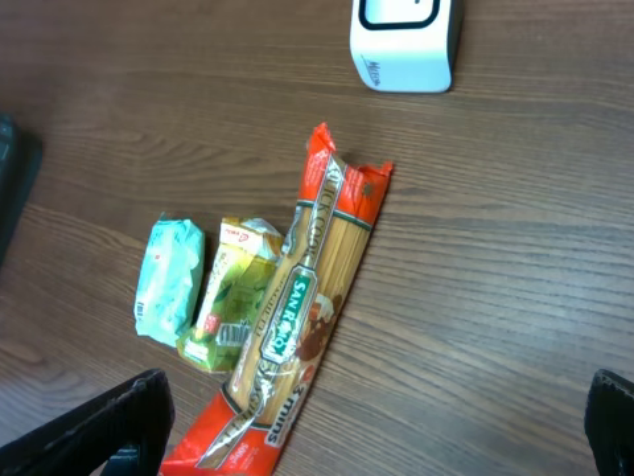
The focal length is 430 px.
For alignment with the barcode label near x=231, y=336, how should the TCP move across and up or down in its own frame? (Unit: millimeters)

129 mm to the left / 165 mm down.

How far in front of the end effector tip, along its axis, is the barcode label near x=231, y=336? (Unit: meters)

0.233 m.

